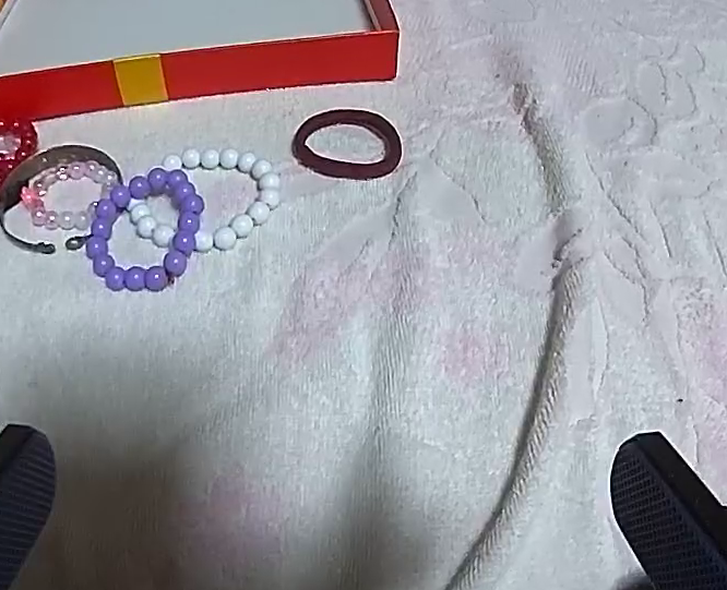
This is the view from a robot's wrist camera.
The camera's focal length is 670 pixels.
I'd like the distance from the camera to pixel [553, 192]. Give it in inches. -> It's roughly 11.7 inches from the lens.
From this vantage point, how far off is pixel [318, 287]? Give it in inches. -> About 10.3 inches.
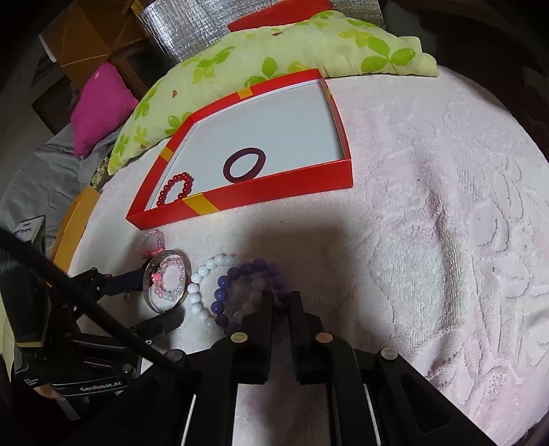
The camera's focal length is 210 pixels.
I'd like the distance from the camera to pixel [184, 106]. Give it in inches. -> It's roughly 13.7 inches from the lens.
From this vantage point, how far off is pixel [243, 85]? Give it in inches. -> About 12.3 inches.
